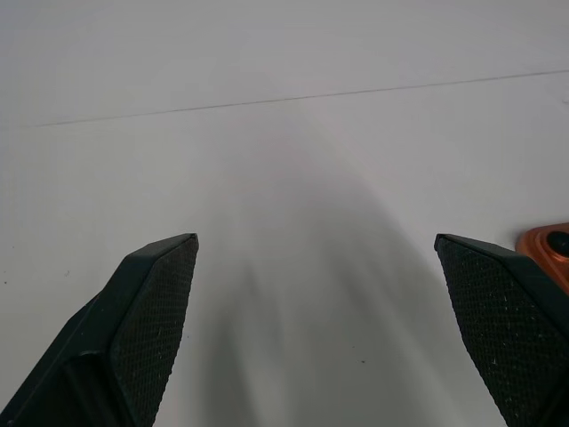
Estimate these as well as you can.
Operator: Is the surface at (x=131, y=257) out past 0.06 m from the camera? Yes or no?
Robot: yes
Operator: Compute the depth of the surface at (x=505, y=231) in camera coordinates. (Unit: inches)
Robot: 7.5 in
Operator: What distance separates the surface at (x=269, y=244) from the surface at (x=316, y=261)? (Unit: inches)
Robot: 1.0 in
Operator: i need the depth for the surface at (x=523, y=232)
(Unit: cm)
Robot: 19.3 cm
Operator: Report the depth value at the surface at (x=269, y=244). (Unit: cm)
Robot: 18.5 cm
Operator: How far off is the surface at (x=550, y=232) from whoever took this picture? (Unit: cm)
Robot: 18.2 cm
